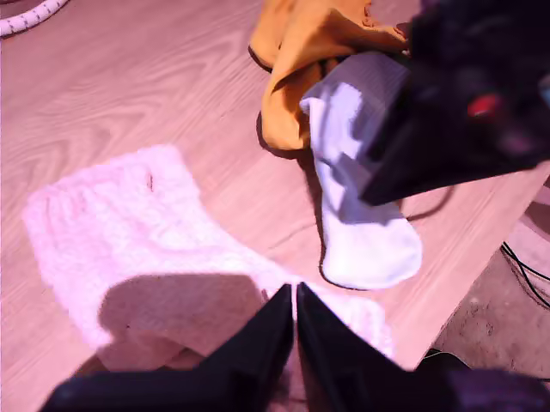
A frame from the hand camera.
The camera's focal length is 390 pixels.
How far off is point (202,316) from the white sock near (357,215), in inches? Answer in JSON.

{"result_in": 4.6}

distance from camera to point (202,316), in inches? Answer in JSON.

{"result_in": 8.4}

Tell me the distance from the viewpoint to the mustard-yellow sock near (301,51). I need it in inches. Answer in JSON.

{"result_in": 11.8}

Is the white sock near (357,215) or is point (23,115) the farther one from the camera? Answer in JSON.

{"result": "point (23,115)"}

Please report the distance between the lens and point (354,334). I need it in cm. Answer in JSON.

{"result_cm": 9.5}

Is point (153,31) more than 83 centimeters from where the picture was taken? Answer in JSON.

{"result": false}

